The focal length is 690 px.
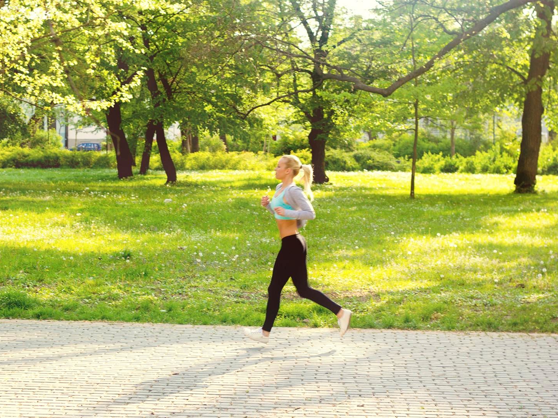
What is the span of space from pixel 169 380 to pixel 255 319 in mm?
2227

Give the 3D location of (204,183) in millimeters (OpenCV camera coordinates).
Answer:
(-3151, -1067, 28869)

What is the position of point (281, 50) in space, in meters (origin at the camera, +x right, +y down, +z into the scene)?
(0.08, -4.79, 20.80)

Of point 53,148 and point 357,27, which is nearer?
point 357,27

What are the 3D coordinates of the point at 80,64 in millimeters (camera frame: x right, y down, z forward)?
(-6535, -4766, 22533)

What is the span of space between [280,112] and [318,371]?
91.8ft

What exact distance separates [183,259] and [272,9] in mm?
17216

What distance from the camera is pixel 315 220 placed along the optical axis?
16.5 meters

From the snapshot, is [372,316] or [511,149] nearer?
[372,316]

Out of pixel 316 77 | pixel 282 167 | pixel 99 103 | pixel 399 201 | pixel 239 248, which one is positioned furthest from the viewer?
pixel 316 77

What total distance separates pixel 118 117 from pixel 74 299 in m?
22.3

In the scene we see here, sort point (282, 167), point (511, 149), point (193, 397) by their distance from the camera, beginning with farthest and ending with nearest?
point (511, 149) → point (282, 167) → point (193, 397)

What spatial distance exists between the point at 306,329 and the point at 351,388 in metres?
1.97

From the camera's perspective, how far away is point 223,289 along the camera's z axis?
29.9 feet

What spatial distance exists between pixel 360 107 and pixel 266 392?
24.0m

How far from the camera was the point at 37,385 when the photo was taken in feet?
17.1

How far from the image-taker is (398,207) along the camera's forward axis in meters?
20.2

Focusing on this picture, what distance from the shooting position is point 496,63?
24.8 m

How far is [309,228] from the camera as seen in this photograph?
15.3 meters

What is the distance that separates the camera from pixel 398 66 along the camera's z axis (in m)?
25.7

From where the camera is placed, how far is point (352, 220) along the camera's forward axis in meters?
16.7

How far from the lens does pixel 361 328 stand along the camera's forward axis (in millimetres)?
7342

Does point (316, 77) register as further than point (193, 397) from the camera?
Yes
